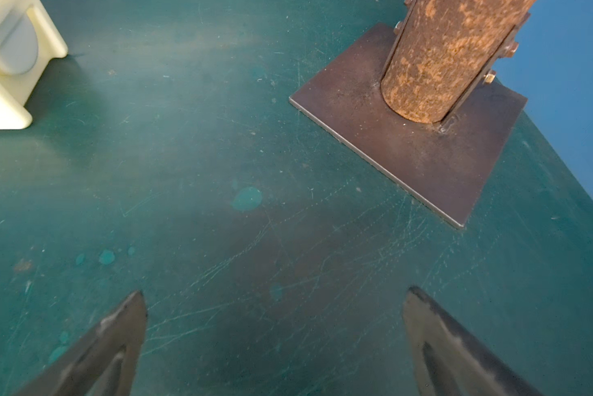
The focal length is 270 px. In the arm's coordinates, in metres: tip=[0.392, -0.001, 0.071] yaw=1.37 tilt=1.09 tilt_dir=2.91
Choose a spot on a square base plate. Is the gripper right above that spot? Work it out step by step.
Square base plate: pixel (415, 145)
Where the gripper would land: (262, 334)
Gap right in the picture ≈ 0.116 m
Gap up in the picture ≈ 0.120 m
Picture right, in the arm's axes = (cos(yaw), sin(yaw)) = (cos(1.37), sin(1.37)) = (0.199, 0.980)
Picture up, in the arm's axes = (-sin(yaw), cos(yaw)) = (-0.980, 0.199)
Move = gap right × picture right + gap up × picture up = 0.116 × (0.199, 0.980) + 0.120 × (-0.980, 0.199) = (-0.095, 0.138) m
New position = tip + move = (0.392, -0.001) + (-0.095, 0.138) = (0.297, 0.137) m
Length of the move = √((-0.095)² + 0.138²) = 0.168 m
Lined up (within 0.02 m)? 0.168 ≥ 0.02, so no
